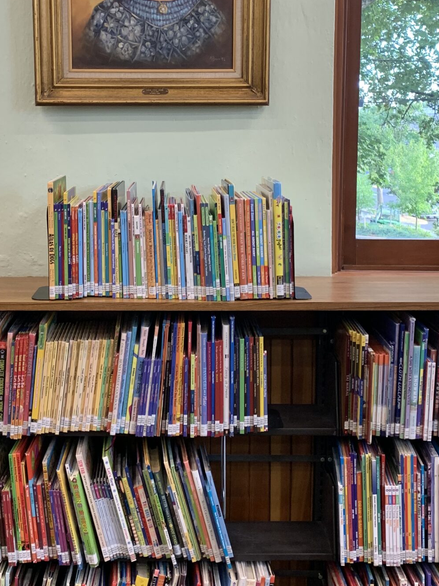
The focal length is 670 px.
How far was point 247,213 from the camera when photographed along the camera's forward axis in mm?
1700

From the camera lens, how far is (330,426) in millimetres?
1933

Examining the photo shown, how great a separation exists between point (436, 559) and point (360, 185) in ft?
3.52

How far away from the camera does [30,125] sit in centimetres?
192

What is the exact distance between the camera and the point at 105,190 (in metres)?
1.72

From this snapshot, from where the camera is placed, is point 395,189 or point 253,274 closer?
point 253,274

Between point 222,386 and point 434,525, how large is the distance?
26.5 inches

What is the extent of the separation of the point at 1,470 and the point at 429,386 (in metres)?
1.15

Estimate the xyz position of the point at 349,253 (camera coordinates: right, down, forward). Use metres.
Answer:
(0.42, -0.13, 2.21)

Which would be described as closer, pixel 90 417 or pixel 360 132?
pixel 90 417

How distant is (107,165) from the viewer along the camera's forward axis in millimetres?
1974

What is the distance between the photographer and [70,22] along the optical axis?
186 centimetres

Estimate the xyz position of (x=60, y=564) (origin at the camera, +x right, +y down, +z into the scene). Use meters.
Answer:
(-0.43, 0.72, 1.90)

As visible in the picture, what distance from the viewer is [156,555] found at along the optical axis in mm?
1869

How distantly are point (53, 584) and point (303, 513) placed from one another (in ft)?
2.52

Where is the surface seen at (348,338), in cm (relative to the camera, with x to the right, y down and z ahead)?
(34, 11, 186)

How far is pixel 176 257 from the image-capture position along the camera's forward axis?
1727mm

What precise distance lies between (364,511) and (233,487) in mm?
424

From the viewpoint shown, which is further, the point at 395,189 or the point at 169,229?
the point at 395,189

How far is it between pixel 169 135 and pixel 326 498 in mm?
1132

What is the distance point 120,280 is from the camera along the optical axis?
1731mm
